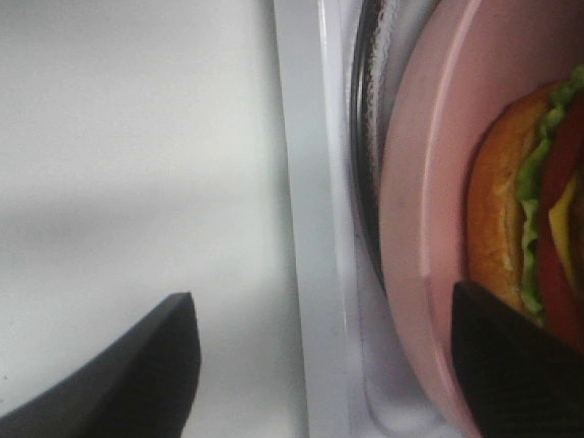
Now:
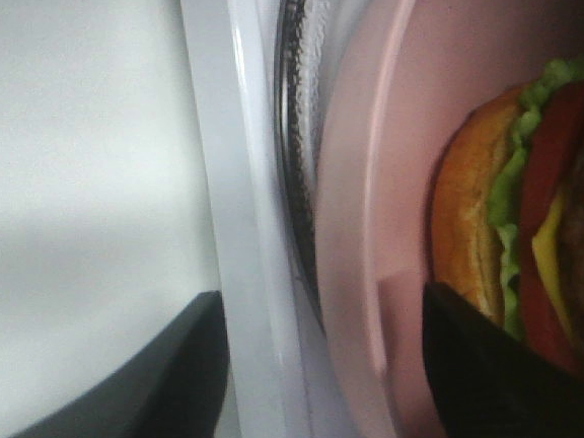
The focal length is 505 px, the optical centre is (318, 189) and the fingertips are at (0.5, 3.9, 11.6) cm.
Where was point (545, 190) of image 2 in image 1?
[563, 172]
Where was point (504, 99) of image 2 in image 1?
[536, 97]
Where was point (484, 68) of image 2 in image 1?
[520, 69]
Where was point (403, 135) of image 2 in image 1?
[449, 124]
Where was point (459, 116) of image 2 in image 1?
[497, 109]
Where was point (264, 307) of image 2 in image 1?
[332, 254]
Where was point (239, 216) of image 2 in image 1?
[315, 183]
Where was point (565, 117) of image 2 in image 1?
[583, 113]
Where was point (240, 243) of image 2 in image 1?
[315, 205]
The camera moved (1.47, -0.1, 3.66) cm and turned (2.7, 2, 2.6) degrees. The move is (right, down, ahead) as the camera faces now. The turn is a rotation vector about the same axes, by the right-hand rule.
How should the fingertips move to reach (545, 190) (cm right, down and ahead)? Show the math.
Match in image 1: (563, 172)
Lens distortion: small
With the camera's turn undone = (563, 172) rotated by (-2.7, -2, -2.6) degrees = (541, 185)
Parallax in y = 185 - 190 = -5 px, too small to triangulate
Depth ≈ 13.1 cm
Right of the camera = (x - centre x) * depth / focal length = (545 - 318) * 13.1 / 505 = 5.9 cm
Down from the camera = (y - centre y) * depth / focal length = (190 - 189) * 13.1 / 505 = 0.0 cm
From the fingertips = (right, down, depth) - fingertips = (5.9, 0.0, 13.1) - (0.5, 3.9, 11.6) = (5.4, -3.9, 1.5) cm
If I closed now, would that point be between the fingertips? no
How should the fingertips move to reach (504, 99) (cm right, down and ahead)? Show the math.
Match in image 1: (536, 97)
Lens distortion: small
With the camera's turn undone = (536, 97) rotated by (-2.7, -2, -2.6) degrees = (510, 113)
Parallax in y = 113 - 99 = 14 px
Pixels from centre = 113 - 189 = -76 px
Depth = (focal length * move down - pixels from centre * move ahead) / parallax = (505 * (-0.1) - (-76) * 3.66) / 14 = (-50.5 - (-278.16)) / 14 = 227.66 / 14 = 16.3 cm
Right of the camera = (x - centre x) * depth / focal length = (504 - 318) * 16.3 / 505 = 6.0 cm
Down from the camera = (y - centre y) * depth / focal length = (99 - 189) * 16.3 / 505 = -2.9 cm
From the fingertips = (right, down, depth) - fingertips = (6.0, -2.9, 16.3) - (0.5, 3.9, 11.6) = (5.5, -6.8, 4.7) cm
If I closed now, would that point be between the fingertips? no
